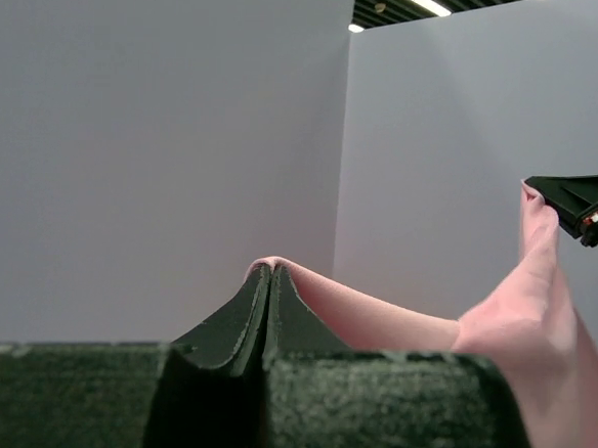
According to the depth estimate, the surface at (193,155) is 79 cm from the camera.
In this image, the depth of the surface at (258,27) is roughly 82 cm.
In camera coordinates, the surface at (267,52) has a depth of 85 cm.
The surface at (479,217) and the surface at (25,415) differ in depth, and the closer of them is the surface at (25,415).
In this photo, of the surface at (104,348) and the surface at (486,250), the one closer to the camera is the surface at (104,348).
